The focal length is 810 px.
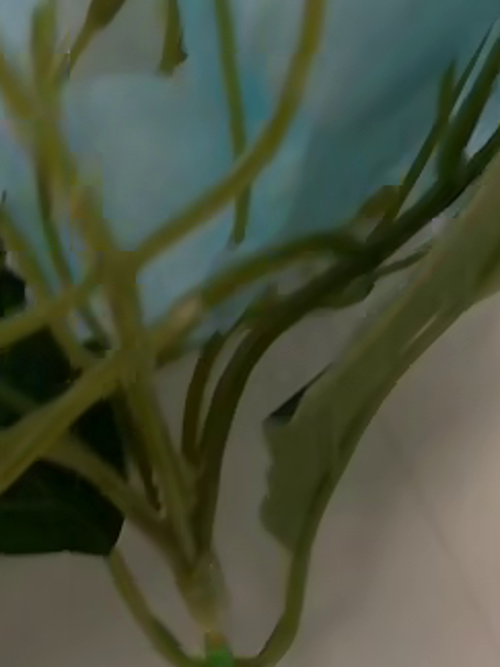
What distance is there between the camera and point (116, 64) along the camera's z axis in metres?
0.119

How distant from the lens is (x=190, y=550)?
11.9 centimetres

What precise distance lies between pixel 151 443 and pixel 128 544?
15 mm

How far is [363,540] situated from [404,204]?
5.4cm

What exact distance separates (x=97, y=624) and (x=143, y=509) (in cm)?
1.8

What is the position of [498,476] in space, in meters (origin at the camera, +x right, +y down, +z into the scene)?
(0.041, 0.024, 0.137)

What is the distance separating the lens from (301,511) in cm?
12.5

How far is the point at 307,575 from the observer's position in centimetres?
12.5

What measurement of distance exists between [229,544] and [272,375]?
2.7 cm

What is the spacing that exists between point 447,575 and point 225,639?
0.038 m

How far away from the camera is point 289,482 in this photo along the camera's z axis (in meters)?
0.125

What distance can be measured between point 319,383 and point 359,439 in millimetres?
11

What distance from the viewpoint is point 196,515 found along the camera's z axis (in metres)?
0.120

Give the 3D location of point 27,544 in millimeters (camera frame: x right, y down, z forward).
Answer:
(-32, 30, 112)

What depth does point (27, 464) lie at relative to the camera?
0.364 ft

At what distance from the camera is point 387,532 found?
130 mm

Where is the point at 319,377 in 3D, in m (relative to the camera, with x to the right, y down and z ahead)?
(0.011, 0.007, 0.128)

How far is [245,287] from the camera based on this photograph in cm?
12.5
